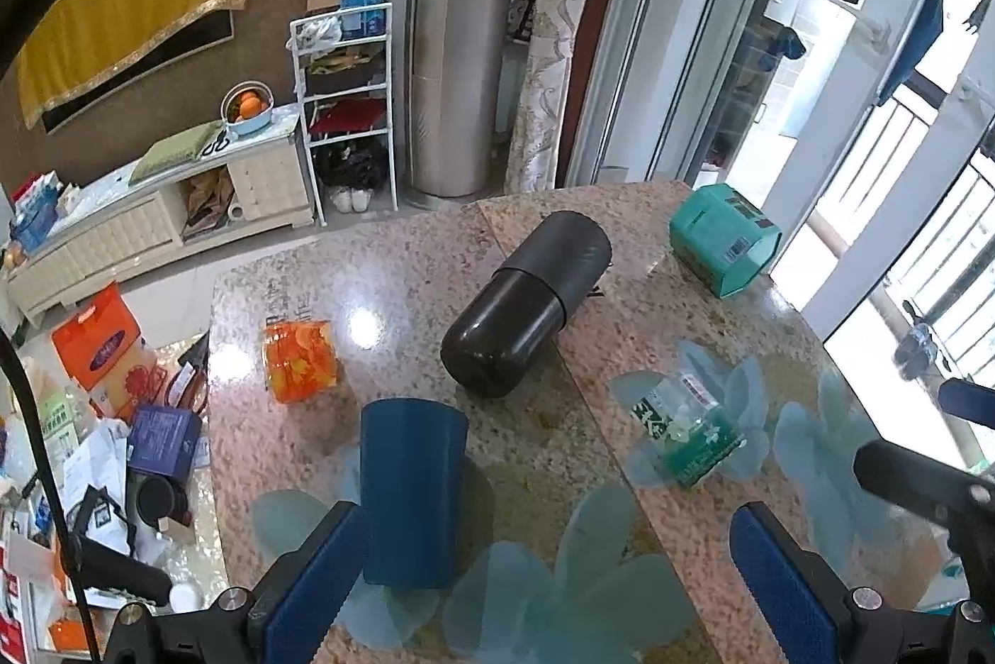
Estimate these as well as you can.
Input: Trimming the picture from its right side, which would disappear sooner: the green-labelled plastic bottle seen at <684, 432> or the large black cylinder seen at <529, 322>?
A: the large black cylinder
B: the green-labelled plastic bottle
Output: B
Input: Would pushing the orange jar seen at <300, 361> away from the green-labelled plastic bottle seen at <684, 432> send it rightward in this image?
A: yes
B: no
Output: B
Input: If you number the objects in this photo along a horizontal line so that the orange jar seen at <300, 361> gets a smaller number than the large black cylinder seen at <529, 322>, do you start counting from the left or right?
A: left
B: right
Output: A
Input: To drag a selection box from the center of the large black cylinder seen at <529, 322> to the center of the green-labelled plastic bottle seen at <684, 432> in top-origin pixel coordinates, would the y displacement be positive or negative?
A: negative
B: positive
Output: B
